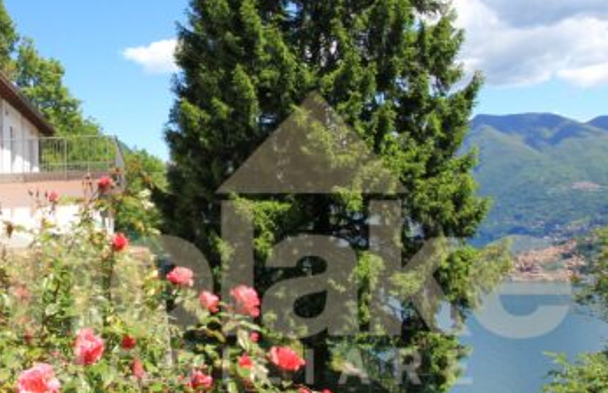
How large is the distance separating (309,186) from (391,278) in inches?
89.3

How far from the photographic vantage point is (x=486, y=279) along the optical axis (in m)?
15.2

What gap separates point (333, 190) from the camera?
14.0 meters

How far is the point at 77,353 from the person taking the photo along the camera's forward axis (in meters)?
2.12

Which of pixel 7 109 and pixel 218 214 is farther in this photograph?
pixel 7 109

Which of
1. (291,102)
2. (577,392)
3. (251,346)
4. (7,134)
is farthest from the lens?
(7,134)

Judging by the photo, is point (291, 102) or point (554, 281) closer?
point (291, 102)

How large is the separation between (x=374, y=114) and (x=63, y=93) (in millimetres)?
32957

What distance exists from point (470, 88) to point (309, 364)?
6291mm

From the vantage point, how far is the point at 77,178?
1962cm

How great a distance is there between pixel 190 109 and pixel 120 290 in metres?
11.4

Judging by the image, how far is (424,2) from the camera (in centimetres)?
1576

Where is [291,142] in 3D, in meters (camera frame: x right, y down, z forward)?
(-0.28, -1.06, 14.29)

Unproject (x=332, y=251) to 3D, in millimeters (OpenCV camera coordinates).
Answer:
(457, 1012, 14370)

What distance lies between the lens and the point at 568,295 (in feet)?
79.0

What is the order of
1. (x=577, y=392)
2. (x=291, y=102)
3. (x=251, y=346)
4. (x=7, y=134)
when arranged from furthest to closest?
(x=7, y=134), (x=577, y=392), (x=291, y=102), (x=251, y=346)

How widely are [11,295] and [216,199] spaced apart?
11.8 meters

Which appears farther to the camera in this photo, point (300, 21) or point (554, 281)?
point (554, 281)

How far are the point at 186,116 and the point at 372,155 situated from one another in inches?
143

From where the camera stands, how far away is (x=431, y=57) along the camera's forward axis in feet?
49.7

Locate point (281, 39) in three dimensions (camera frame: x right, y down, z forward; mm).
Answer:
(-458, -3067, 14106)

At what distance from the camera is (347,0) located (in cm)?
1509

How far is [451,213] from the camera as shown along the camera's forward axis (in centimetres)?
1476
